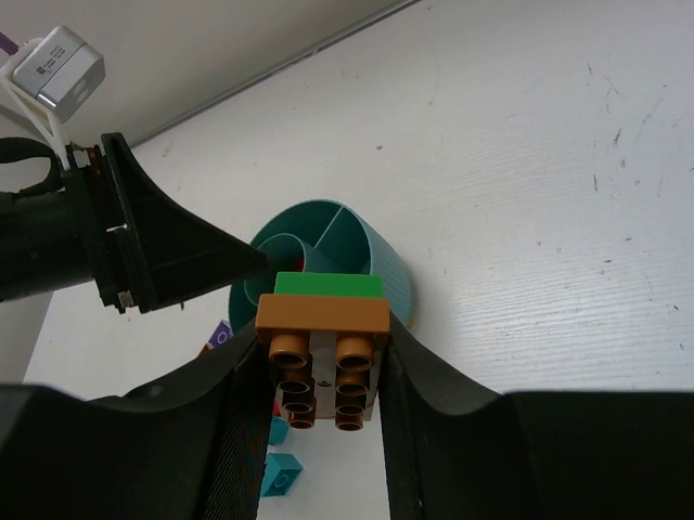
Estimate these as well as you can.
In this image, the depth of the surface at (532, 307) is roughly 13 inches.
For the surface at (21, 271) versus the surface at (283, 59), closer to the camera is the surface at (21, 271).
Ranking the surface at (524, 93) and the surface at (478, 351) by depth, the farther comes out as the surface at (524, 93).
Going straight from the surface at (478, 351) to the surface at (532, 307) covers 2 inches.
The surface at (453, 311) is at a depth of 14 inches.
